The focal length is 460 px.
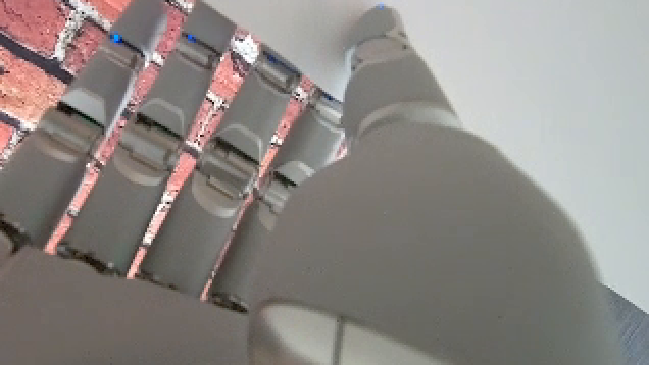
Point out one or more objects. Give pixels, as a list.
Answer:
- white file (480, 11)

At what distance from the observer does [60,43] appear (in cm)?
44.0

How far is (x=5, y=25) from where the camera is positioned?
0.406 meters

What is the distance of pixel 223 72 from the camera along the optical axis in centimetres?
56.6

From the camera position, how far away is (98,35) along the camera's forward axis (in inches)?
18.07
